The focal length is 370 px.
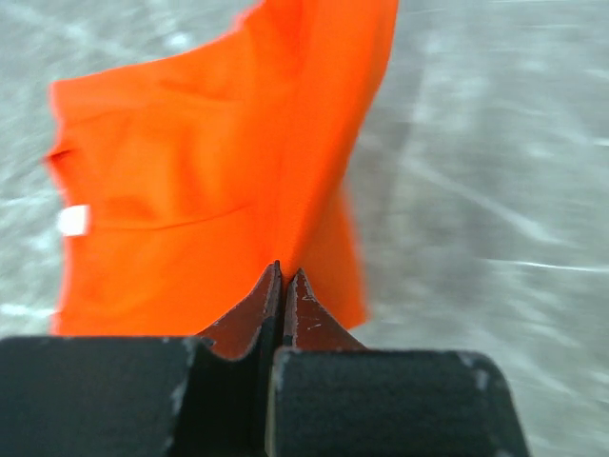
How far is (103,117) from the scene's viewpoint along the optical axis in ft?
1.081

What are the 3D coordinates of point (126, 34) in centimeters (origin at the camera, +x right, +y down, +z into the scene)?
(-17.2, -19.1, 35.8)

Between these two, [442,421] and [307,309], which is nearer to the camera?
[442,421]

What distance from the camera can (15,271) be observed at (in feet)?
1.088

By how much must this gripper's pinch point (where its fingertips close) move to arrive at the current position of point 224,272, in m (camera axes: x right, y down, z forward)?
(-0.054, 0.014, 0.132)

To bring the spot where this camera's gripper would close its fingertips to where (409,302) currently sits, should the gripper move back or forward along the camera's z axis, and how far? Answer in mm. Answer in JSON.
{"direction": "forward", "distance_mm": 115}

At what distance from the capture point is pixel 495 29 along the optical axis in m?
0.289

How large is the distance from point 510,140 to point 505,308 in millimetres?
122

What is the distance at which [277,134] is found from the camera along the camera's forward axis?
0.290 meters

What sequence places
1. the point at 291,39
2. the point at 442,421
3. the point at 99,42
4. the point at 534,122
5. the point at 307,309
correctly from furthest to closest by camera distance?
1. the point at 99,42
2. the point at 291,39
3. the point at 534,122
4. the point at 307,309
5. the point at 442,421

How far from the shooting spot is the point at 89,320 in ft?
0.974

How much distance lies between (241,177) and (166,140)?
0.255 ft

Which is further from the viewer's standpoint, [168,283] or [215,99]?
[215,99]

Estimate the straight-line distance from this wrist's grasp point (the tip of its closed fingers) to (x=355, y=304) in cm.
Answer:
12.7

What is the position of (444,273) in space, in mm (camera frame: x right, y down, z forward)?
(100, 30, 263)

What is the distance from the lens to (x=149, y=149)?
0.314 metres

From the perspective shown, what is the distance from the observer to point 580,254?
9.81 inches

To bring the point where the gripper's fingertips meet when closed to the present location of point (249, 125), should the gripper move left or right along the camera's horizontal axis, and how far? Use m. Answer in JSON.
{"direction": "left", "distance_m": 0.037}

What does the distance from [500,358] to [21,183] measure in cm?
43.1

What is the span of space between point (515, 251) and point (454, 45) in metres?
0.168

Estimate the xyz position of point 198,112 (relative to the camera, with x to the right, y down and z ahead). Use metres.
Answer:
(-0.088, -0.100, 0.313)

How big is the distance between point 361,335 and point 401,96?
0.612 ft

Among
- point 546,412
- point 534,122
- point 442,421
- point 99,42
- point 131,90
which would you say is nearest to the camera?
point 442,421

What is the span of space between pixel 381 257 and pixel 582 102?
18.4 centimetres

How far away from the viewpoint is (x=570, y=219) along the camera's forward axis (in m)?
0.254

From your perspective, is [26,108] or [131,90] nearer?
[131,90]

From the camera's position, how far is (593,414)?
231 mm
